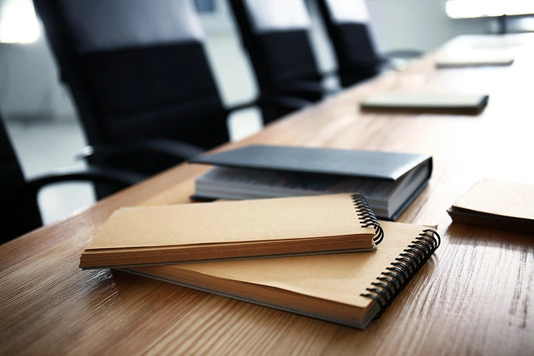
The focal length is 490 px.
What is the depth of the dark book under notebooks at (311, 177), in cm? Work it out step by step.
Edge pixels: (190, 160), (430, 178)
Real span ≈ 29.9 cm
Span in pixels = √((430 - 190)² + (178 - 160)²) = 241 px
Distance from the camera = focal length × real span / span in pixels = 490 × 29.9 / 241 = 60.8 cm
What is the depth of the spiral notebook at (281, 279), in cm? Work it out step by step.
Edge pixels: (148, 277), (437, 226)
Real span ≈ 24.5 cm
Span in pixels = √((437 - 148)² + (277 - 226)²) = 293 px
Distance from the camera = focal length × real span / span in pixels = 490 × 24.5 / 293 = 41.0 cm
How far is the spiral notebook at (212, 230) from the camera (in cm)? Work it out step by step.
Edge pixels: (91, 239), (378, 220)
Real span ≈ 26.5 cm
Span in pixels = √((378 - 91)² + (239 - 220)²) = 288 px
Distance from the camera = focal length × real span / span in pixels = 490 × 26.5 / 288 = 45.1 cm
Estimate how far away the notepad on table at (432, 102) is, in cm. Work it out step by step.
Edge pixels: (362, 100), (487, 104)
Real span ≈ 28.7 cm
Span in pixels = √((487 - 362)² + (104 - 100)²) = 125 px
Distance from the camera = focal length × real span / span in pixels = 490 × 28.7 / 125 = 112.5 cm
